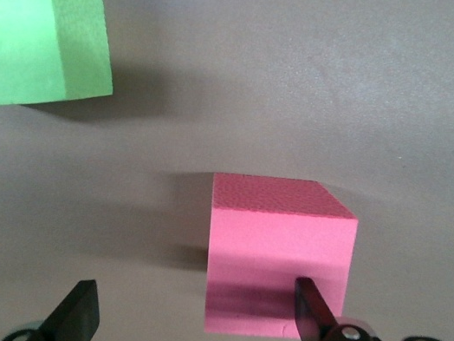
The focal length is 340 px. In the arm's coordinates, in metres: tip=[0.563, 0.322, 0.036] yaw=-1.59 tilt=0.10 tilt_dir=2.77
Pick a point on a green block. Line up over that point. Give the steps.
Green block: at (23, 37)
Where the gripper would land: (203, 246)
Gap right in the picture ≈ -0.054 m
Gap up in the picture ≈ 0.111 m
Picture right, in the arm's axes = (cos(yaw), sin(yaw)) = (cos(-1.59), sin(-1.59)) = (-0.019, -1.000)
Picture up, in the arm's axes = (-sin(yaw), cos(yaw)) = (1.000, -0.019)
Move = gap right × picture right + gap up × picture up = -0.054 × (-0.019, -1.000) + 0.111 × (1.000, -0.019) = (0.112, 0.052) m
Target = tip + move = (0.563, 0.322) + (0.112, 0.052) = (0.675, 0.374) m
Distance to move = √(0.112² + 0.052²) = 0.123 m
Lined up before moving (within 0.02 m)? 0.123 ≥ 0.02, so no
